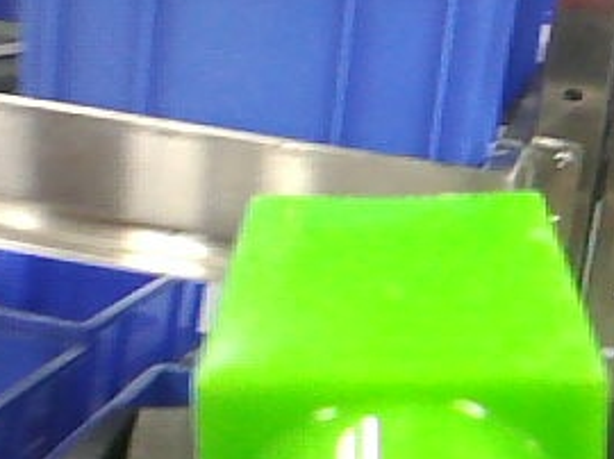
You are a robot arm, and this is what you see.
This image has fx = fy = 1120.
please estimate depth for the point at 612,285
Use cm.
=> 76.5cm
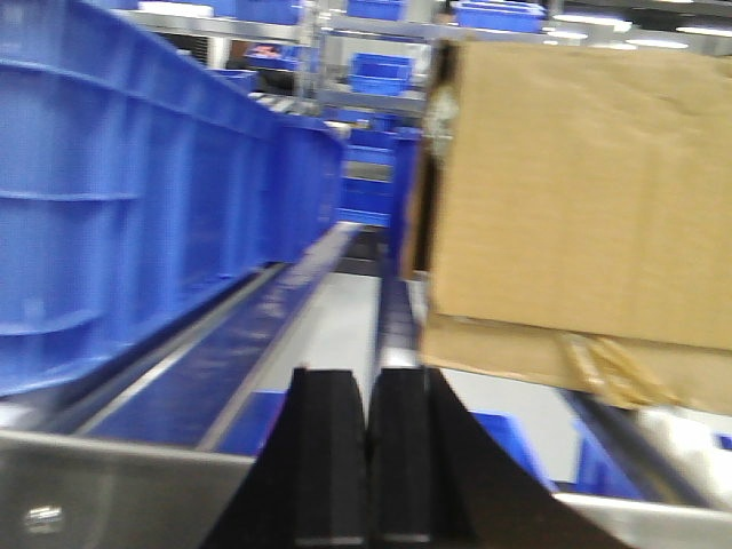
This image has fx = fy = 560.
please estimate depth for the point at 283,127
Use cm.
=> 61.8cm
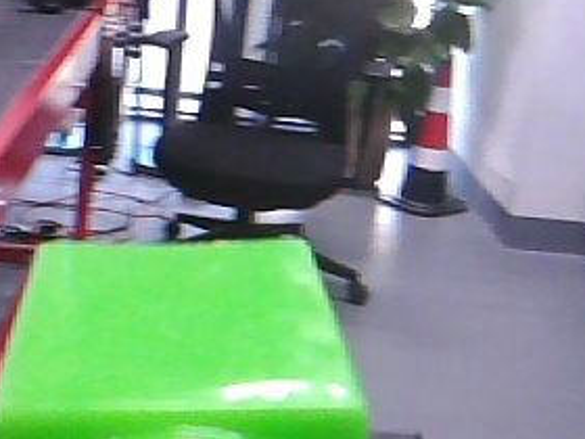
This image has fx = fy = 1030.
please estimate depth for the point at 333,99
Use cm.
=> 272.6cm
